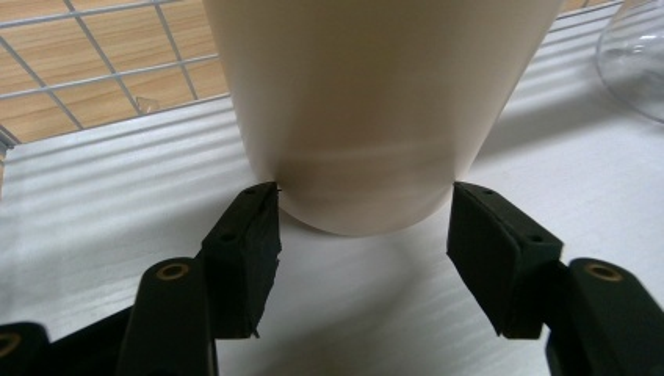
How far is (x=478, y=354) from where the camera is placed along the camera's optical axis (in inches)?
4.15

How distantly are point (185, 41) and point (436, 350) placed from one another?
201 millimetres

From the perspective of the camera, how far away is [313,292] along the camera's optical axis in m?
0.114

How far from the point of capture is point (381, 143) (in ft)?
0.233

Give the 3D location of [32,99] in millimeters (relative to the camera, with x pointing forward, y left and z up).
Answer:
(171, 153, 45)

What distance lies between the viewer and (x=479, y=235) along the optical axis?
0.269 ft

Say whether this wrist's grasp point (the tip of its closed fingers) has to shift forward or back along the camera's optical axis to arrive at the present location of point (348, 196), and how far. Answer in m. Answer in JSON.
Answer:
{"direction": "back", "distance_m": 0.027}

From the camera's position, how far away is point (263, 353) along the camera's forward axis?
10.4 cm

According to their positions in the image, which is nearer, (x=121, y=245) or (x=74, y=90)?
(x=121, y=245)

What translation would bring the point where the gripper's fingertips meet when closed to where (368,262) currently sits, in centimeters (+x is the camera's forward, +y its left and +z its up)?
(0.5, -0.3, -1.8)

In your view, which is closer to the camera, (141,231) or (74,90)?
(141,231)

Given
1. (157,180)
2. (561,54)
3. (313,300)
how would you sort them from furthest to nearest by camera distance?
1. (561,54)
2. (157,180)
3. (313,300)

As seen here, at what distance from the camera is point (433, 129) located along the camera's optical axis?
7.0cm

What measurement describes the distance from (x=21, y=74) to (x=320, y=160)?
0.201m

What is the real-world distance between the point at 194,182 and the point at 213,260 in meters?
0.074

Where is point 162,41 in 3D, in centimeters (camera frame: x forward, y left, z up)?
(19.6, 9.9, 8.5)

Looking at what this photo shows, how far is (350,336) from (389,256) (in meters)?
0.030

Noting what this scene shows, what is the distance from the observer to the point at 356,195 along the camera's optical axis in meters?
0.086

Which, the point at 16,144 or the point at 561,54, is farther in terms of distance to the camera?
the point at 561,54

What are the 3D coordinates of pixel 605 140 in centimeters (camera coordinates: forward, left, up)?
(14.7, -11.9, 2.1)

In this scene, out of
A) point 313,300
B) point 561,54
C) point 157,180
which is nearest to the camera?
point 313,300

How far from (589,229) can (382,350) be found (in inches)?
3.57

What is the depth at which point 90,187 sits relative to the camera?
0.132m

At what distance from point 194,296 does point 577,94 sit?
0.606 feet

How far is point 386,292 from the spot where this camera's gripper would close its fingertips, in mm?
29

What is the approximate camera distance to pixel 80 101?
0.563 feet

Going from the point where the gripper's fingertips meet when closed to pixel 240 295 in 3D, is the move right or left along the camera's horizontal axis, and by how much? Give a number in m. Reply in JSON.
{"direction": "left", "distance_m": 0.028}
